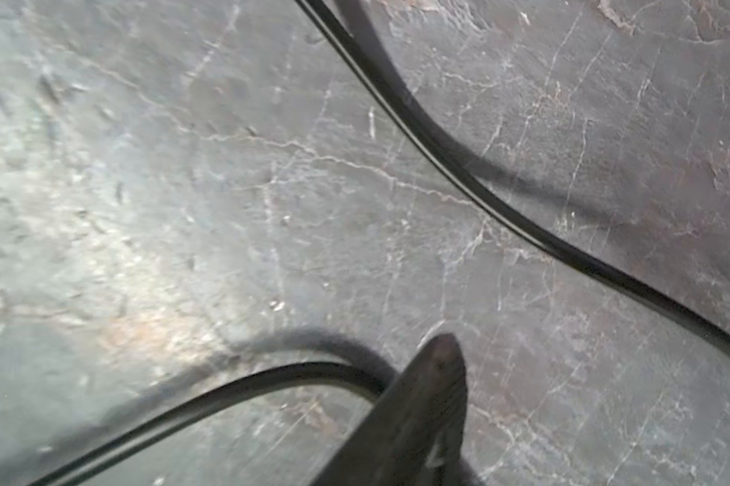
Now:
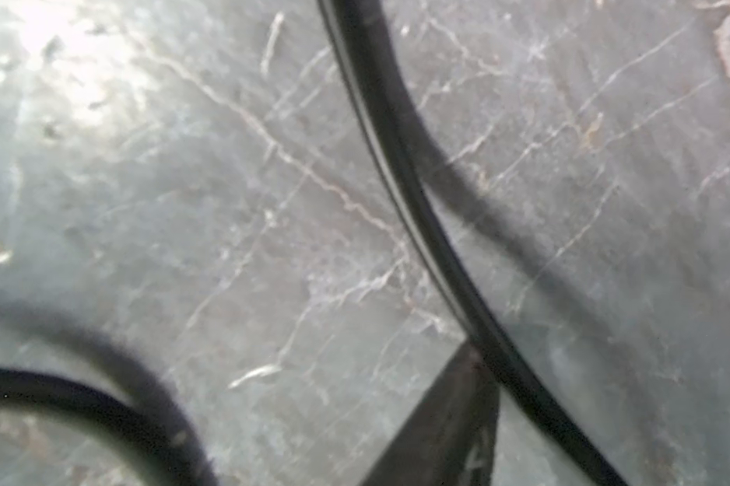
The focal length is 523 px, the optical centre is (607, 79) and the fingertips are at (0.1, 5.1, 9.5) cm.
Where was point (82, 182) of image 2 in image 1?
[307, 244]
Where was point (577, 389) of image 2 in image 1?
[629, 264]
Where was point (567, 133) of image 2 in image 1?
[545, 101]
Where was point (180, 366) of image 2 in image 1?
[388, 341]
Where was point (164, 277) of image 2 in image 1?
[362, 284]
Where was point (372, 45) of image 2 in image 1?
[407, 105]
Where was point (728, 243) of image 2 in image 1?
[674, 126]
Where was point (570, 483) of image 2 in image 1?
[659, 336]
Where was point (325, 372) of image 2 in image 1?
[470, 313]
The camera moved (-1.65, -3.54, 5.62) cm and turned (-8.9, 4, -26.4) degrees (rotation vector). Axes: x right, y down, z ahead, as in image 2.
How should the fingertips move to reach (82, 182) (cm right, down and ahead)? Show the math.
Match in image 1: (307, 244)
Lens distortion: small
With the camera's turn undone = (307, 244) rotated by (8.9, -4, 26.4) degrees = (237, 5)
Disparity in y = 5 - 182 = -177 px
Pixels from centre = 5 - 79 = -74 px
Depth = (focal length * move down - pixels from centre * move ahead) / disparity = (523 * (-3.54) - (-74) * 5.62) / (-177) = (-1851.42 - (-415.88)) / (-177) = -1435.54 / (-177) = 8.1 cm
Right of the camera = (x - centre x) * depth / focal length = (82 - 607) * 8.1 / 523 = -8.1 cm
Down from the camera = (y - centre y) * depth / focal length = (182 - 79) * 8.1 / 523 = 1.6 cm
From the fingertips = (right, down, depth) - fingertips = (-8.1, 1.6, 8.1) - (0.1, 5.1, 9.5) = (-8.2, -3.5, -1.4) cm
Between the fingers? no
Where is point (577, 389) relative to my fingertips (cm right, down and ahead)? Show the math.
Match in image 1: (629, 264)
Lens distortion: small
With the camera's turn undone = (629, 264) rotated by (8.9, -4, 26.4) degrees = (530, 163)
Disparity in y = 163 - 389 = -226 px
Pixels from centre = 163 - 79 = 84 px
Depth = (focal length * move down - pixels from centre * move ahead) / disparity = (523 * (-3.54) - 84 * 5.62) / (-226) = (-1851.42 - 472.08) / (-226) = -2323.5 / (-226) = 10.3 cm
Right of the camera ≈ -0.6 cm
Down from the camera ≈ 5.7 cm
From the fingertips = (right, down, depth) - fingertips = (-0.6, 5.7, 10.3) - (0.1, 5.1, 9.5) = (-0.7, 0.6, 0.8) cm
Between the fingers? yes
